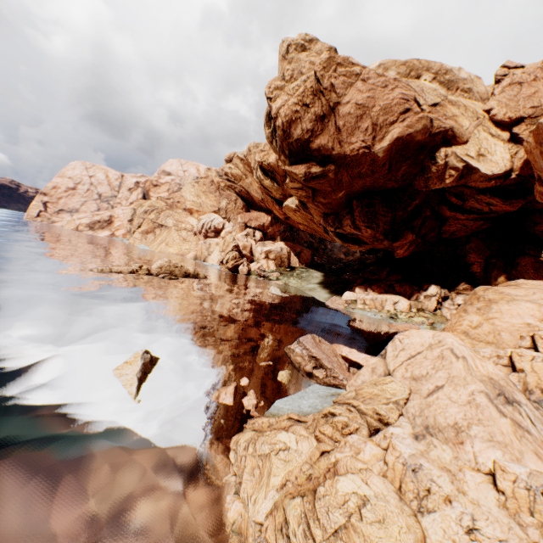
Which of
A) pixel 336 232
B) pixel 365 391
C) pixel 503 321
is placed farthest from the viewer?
pixel 336 232

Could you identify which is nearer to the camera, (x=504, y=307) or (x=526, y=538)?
(x=526, y=538)

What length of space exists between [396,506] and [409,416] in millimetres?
2386

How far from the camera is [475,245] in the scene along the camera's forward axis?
44.8 metres

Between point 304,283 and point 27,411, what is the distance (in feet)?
175

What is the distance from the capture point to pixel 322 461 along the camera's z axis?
7.48 meters

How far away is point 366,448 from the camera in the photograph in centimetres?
746

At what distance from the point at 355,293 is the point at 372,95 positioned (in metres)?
29.2

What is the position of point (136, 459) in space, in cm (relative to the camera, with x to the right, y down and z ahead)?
(-449, 624, 902)

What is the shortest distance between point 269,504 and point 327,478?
1.61 meters

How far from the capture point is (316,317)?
1355 inches

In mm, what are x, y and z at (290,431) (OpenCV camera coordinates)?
(619, 5182, 8797)

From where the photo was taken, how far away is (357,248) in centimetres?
4734

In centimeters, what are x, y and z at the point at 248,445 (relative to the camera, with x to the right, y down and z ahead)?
(-73, 543, 849)

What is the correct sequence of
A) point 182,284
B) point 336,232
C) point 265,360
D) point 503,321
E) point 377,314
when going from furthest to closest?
point 336,232 > point 377,314 > point 182,284 > point 265,360 > point 503,321

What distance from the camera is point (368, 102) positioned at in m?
31.8

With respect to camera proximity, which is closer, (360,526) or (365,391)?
(360,526)

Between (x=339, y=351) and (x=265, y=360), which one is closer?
(x=265, y=360)

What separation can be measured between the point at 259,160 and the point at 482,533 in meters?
62.4

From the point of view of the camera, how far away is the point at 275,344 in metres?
22.2

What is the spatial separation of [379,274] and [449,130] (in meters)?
23.7

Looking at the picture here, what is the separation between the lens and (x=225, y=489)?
860cm

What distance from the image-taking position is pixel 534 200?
37688 mm
